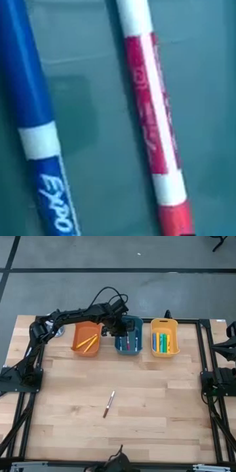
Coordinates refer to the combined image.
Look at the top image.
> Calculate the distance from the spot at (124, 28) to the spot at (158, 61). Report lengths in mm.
My estimate is 15 mm.
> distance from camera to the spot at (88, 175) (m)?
0.157 m or so.
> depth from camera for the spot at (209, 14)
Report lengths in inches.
The camera is 6.6 in from the spot at (209, 14).
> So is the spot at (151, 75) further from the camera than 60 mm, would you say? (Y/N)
Y
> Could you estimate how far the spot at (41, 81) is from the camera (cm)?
About 13.7 cm from the camera.
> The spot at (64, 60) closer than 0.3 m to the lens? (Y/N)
Y
